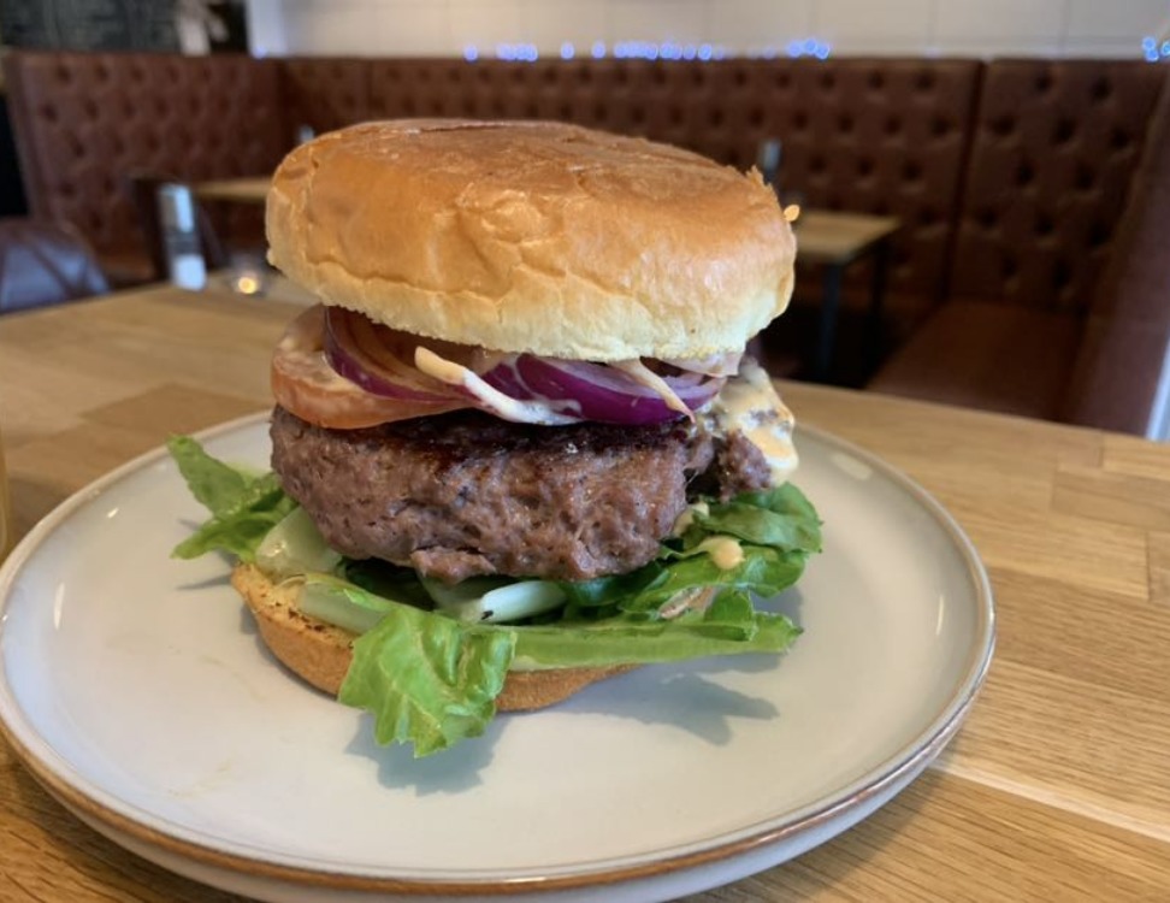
- the beef patty actual length: 4 inches
- the burger physical width: 5 inches
